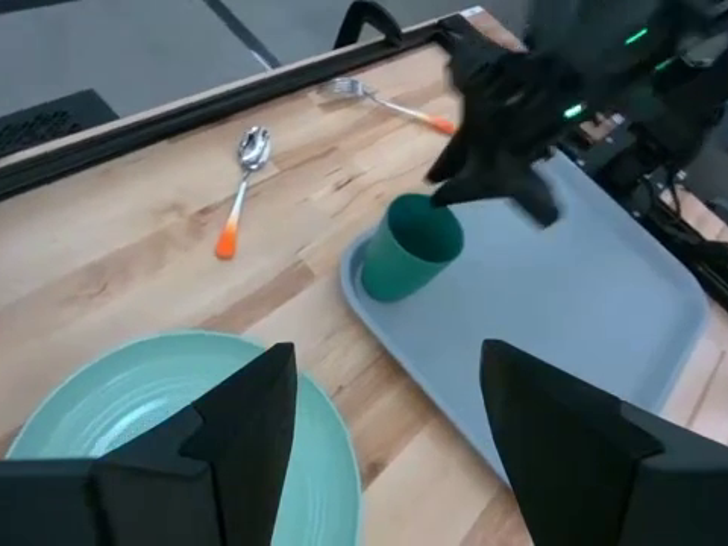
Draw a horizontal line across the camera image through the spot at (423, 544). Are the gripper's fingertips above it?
yes

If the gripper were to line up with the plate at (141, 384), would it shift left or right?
left

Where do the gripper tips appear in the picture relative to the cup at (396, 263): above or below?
below

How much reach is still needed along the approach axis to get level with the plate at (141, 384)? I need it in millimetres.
roughly 238 millimetres

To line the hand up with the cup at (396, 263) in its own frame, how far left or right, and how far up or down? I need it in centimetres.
3.6 centimetres right and 8.1 centimetres down

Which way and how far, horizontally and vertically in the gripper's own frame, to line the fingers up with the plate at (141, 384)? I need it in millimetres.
170 millimetres left and 156 millimetres down

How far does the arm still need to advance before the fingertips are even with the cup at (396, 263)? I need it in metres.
roughly 0.318 metres

